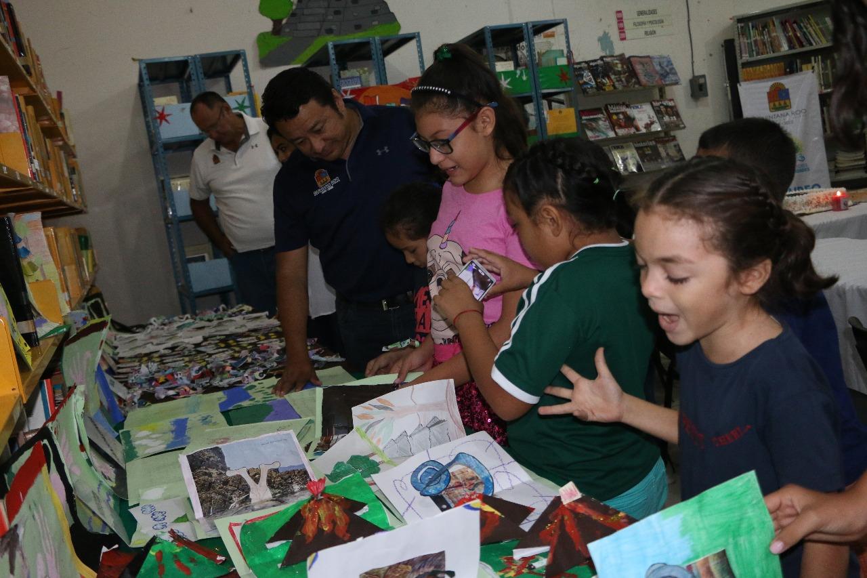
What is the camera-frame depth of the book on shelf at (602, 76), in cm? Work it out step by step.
Edge pixels: (596, 59), (607, 91)
Actual size across the view: about 31.8 cm
Size in the image = sqrt((607 - 596)^2 + (91 - 59)^2) = 34 px
Focal length: about 750 px
Depth = focal length * actual size / size in the image = 750 * 31.8 / 34 = 701.5 cm
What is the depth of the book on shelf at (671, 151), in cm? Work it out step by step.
Edge pixels: (664, 137), (676, 162)
Actual size across the view: about 27.7 cm
Size in the image = sqrt((676 - 664)^2 + (162 - 137)^2) = 28 px
Depth = focal length * actual size / size in the image = 750 * 27.7 / 28 = 742.0 cm
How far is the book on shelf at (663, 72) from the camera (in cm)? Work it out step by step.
Edge pixels: (659, 55), (672, 85)
Actual size across the view: about 32.1 cm
Size in the image = sqrt((672 - 659)^2 + (85 - 55)^2) = 33 px
Depth = focal length * actual size / size in the image = 750 * 32.1 / 33 = 729.5 cm
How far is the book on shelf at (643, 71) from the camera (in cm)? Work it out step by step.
Edge pixels: (638, 55), (652, 86)
Actual size across the view: about 32.3 cm
Size in the image = sqrt((652 - 638)^2 + (86 - 55)^2) = 34 px
Depth = focal length * actual size / size in the image = 750 * 32.3 / 34 = 712.5 cm
